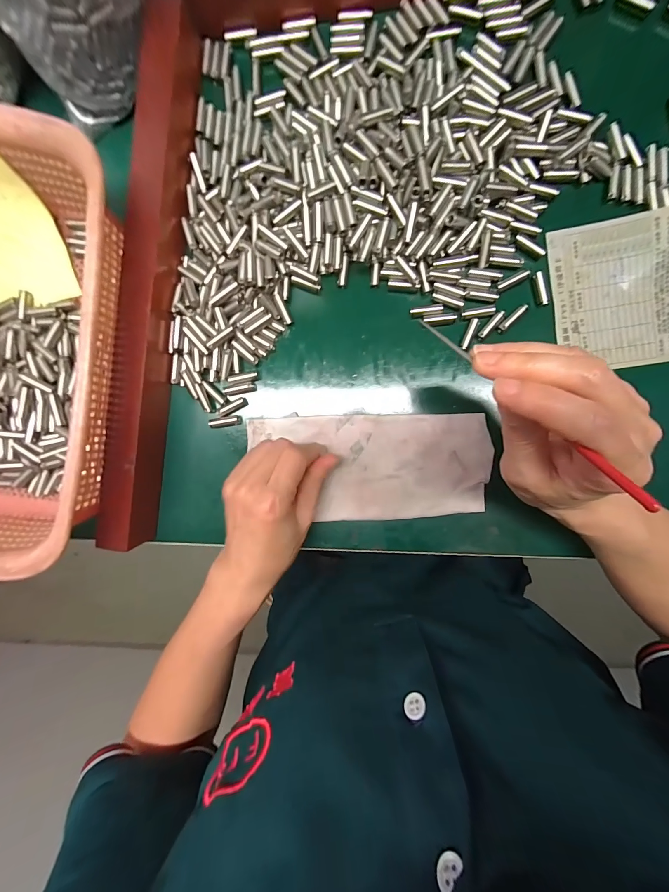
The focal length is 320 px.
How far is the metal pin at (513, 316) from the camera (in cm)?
24.3
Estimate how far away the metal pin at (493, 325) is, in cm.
24.6
